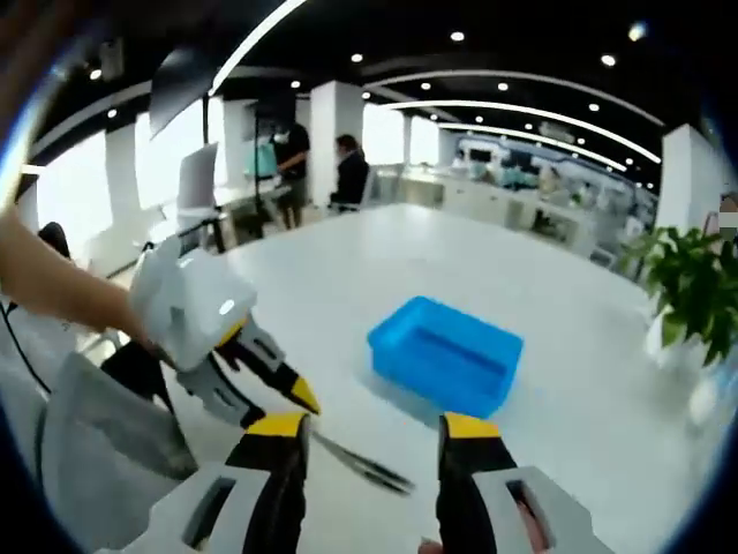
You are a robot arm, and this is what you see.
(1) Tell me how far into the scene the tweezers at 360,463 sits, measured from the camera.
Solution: From the look of it, the tweezers at 360,463 are 0.19 m from the camera.
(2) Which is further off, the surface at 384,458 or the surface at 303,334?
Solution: When the surface at 384,458 and the surface at 303,334 are compared by camera distance, the farther is the surface at 303,334.
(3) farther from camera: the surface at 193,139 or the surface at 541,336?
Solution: As for the surface at 193,139 and the surface at 541,336, the farther away is the surface at 193,139.
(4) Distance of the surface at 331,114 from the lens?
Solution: From the look of it, the surface at 331,114 is 2.88 m from the camera.
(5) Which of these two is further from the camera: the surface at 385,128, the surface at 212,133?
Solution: Of the surface at 385,128 and the surface at 212,133, the more remote from the camera is the surface at 385,128.
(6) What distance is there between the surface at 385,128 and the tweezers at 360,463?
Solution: distance from the surface at 385,128 to the tweezers at 360,463 is roughly 5.52 m
